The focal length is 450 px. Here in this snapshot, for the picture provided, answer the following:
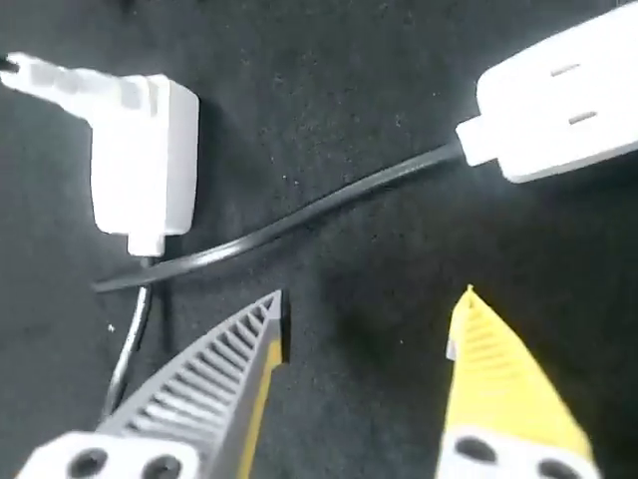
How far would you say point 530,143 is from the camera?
0.10 metres

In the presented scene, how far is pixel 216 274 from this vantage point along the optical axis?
5.87 inches

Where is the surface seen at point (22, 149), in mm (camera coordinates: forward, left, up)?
(182, 114, 34)

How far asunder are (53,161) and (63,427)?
100 millimetres

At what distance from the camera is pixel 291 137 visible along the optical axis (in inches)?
5.66

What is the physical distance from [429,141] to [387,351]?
0.06 meters

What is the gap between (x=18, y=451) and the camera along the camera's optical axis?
0.17 metres

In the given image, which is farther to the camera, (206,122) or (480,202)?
(206,122)

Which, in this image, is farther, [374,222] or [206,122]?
[206,122]

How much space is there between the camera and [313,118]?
142 mm

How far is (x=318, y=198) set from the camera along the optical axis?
0.14 meters

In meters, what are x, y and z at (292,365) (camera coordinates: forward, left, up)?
(0.139, 0.005, -0.040)

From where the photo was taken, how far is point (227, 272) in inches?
5.82

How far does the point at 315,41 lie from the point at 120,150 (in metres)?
0.07

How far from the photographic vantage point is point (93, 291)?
0.543 ft

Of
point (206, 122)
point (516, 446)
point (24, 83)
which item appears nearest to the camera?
point (516, 446)

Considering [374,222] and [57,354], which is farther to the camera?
[57,354]

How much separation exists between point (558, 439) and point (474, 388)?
0.02 metres

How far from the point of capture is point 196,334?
0.493ft

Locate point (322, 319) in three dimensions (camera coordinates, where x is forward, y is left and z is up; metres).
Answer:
(0.136, -0.004, -0.026)

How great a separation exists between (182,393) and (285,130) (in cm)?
8.7

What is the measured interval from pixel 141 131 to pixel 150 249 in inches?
1.46

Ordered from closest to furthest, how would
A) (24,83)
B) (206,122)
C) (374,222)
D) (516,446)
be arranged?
(516,446) → (24,83) → (374,222) → (206,122)
